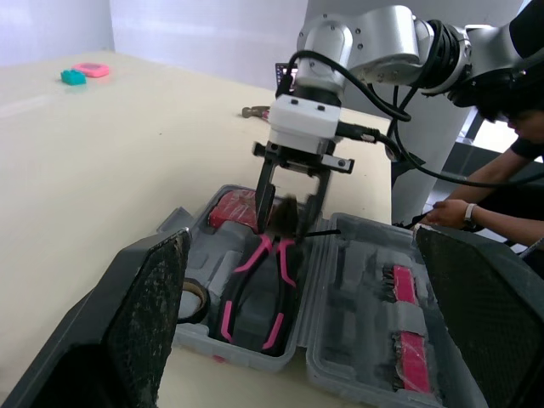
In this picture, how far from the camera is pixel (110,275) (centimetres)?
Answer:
6.6 centimetres
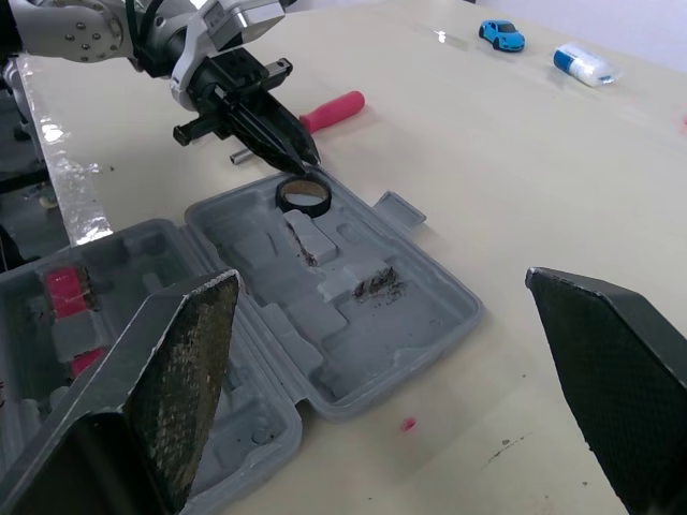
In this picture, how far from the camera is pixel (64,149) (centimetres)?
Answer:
41.8 centimetres
